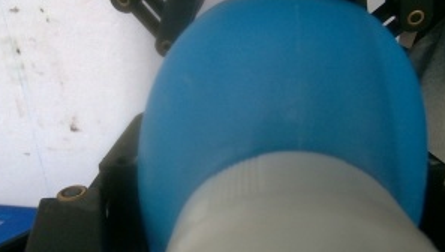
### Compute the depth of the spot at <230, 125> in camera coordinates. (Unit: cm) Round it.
8 cm

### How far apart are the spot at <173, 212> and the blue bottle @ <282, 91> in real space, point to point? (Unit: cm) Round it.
4 cm

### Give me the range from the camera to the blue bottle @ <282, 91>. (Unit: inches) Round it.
3 in

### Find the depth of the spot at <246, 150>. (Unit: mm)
78 mm

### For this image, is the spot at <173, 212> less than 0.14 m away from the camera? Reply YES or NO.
YES

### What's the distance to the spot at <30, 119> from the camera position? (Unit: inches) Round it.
11 in

